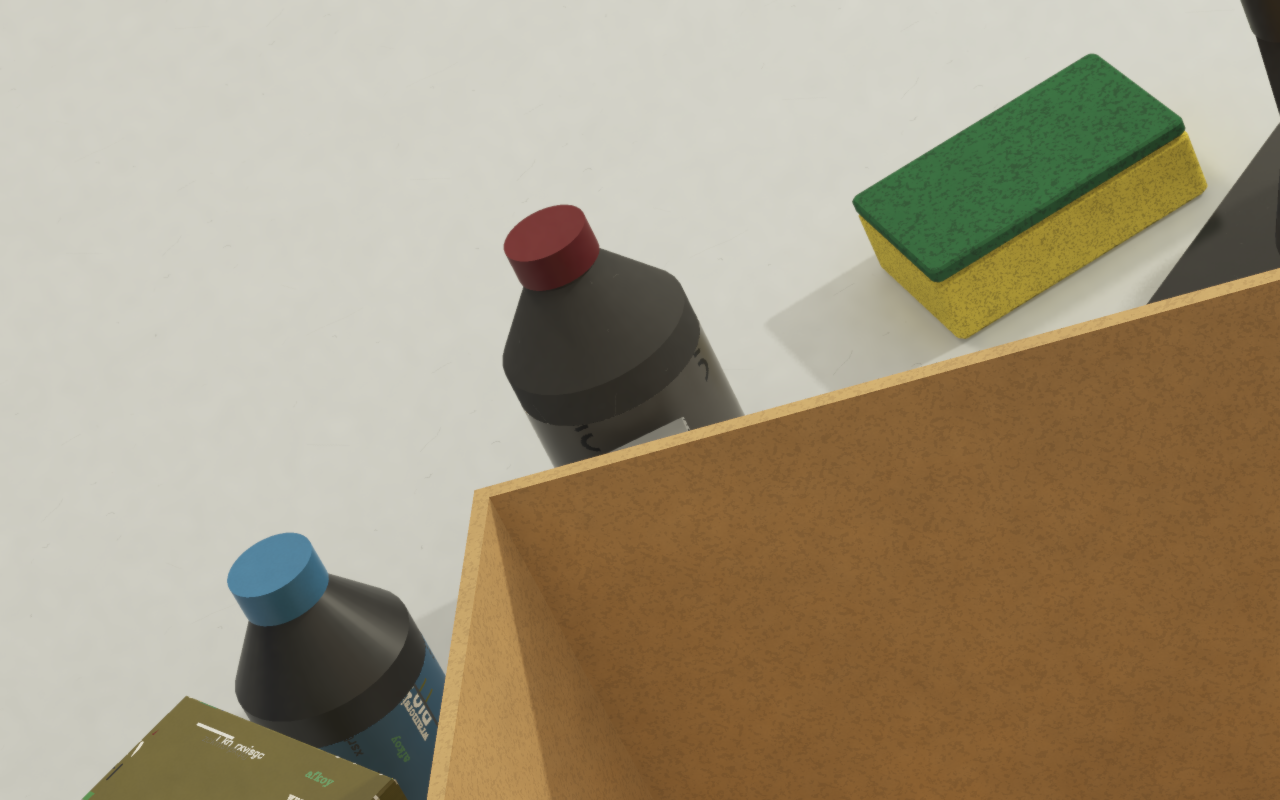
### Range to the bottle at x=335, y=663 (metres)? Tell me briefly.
The camera is separated from the bottle at x=335, y=663 by 1.28 meters.

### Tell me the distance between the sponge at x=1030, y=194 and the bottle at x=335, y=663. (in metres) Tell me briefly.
A string stretched from the sponge at x=1030, y=194 to the bottle at x=335, y=663 would measure 0.34 meters.

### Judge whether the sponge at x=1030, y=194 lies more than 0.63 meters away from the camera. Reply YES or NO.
YES

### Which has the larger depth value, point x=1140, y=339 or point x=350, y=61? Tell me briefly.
Measured from the camera, the farther of point x=1140, y=339 and point x=350, y=61 is point x=350, y=61.

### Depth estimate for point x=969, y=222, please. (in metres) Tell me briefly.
In this image, the depth of point x=969, y=222 is roughly 1.46 meters.

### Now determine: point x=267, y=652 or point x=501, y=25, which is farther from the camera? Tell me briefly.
In this photo, of point x=267, y=652 and point x=501, y=25, the more distant one is point x=501, y=25.

